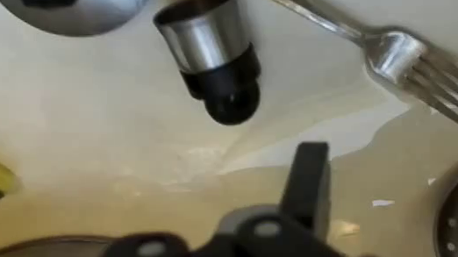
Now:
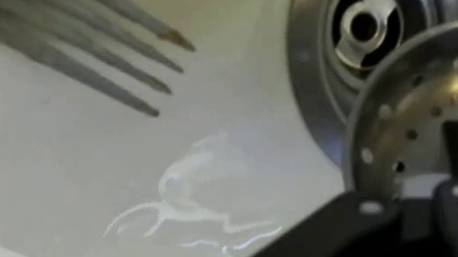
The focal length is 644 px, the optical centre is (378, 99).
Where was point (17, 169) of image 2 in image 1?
[412, 153]
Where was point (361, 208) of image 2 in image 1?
on the gripper
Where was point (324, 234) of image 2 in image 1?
on the gripper
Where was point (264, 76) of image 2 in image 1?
out of view
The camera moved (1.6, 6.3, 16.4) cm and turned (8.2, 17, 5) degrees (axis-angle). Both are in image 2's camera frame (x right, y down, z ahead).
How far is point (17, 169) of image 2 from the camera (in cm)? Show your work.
In image 1: (412, 153)
Lens distortion: small
Without the rotation = (412, 153) rotated by (-8.2, -17, -5) degrees = (225, 256)
Disparity in x = 225 − 17 = 208 px
Pixels from centre = 225 − 378 = -153 px
Depth = (focal length × move right − pixels from centre × move ahead) ÷ disparity = (644 × 1.6 − (-153) × 16.4) ÷ 208 = (1030.4 − (-2509.2)) ÷ 208 = 3539.6 ÷ 208 = 17.0 cm
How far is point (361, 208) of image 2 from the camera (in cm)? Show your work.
In image 1: it moves with the camera, so can't triangulate
Depth ≈ 11.8 cm
